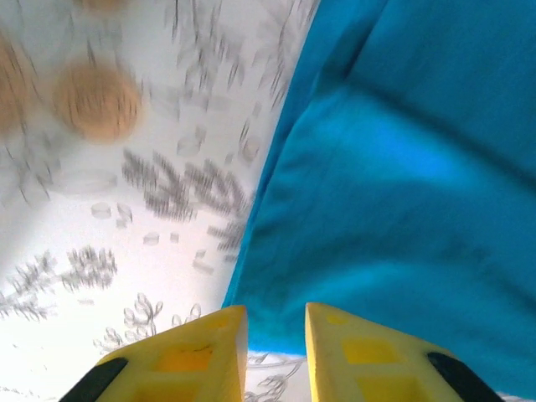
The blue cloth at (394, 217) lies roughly 0.074 m from the fingertips.
